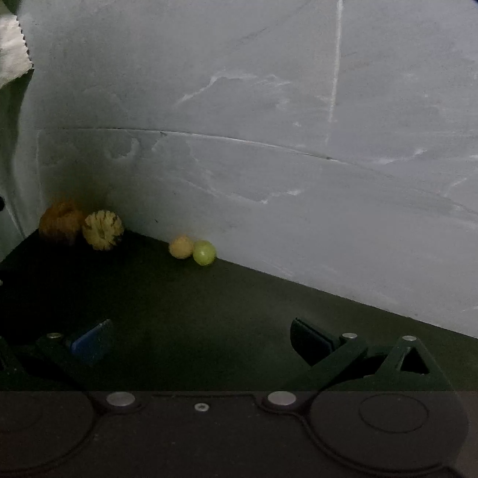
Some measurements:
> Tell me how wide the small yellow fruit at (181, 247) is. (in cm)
It's about 2.8 centimetres across.
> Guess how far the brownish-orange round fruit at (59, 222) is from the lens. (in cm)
The brownish-orange round fruit at (59, 222) sits about 30.2 centimetres away.
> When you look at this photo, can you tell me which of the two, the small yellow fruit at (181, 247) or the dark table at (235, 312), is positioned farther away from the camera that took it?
I think the small yellow fruit.
